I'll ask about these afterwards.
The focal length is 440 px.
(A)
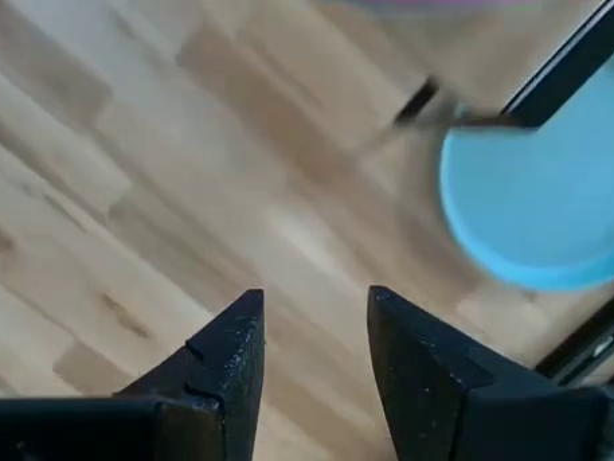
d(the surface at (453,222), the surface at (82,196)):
28.1 cm
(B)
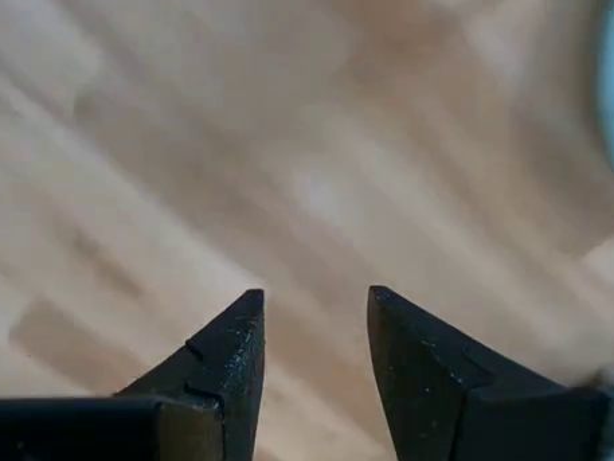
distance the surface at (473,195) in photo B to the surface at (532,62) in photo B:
6.9 cm
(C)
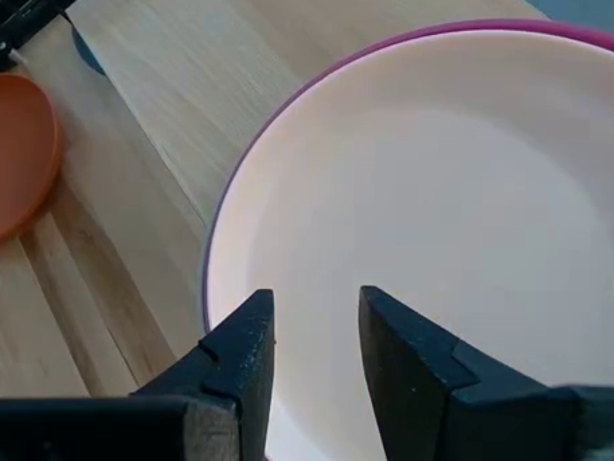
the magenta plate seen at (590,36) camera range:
15.8 cm
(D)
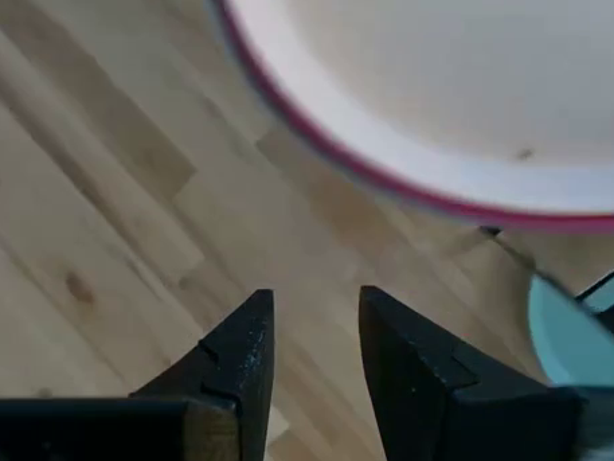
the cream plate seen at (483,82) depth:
12.7 cm
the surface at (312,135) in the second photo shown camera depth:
22.3 cm
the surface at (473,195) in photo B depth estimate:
23.7 cm
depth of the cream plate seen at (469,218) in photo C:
17.7 cm
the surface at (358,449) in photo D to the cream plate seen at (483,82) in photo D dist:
29.6 cm
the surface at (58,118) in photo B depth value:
21.5 cm
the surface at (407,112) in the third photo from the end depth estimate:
22.2 cm
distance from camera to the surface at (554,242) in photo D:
15.2 cm
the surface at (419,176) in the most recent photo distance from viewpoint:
11.8 cm
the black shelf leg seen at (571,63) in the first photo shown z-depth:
14.5 cm
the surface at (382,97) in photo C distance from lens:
19.4 cm
